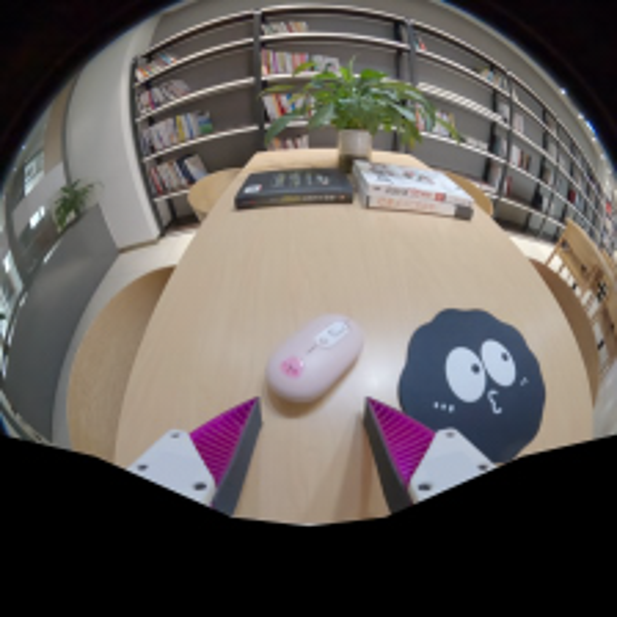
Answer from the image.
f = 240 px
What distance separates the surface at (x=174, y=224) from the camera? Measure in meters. 2.109 m
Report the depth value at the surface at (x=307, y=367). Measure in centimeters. 19.1 cm
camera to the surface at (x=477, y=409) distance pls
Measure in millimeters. 181 mm
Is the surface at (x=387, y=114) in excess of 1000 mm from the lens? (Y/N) N
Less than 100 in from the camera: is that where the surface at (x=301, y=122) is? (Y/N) Y
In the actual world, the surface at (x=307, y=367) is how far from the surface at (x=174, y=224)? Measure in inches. 99.8 in
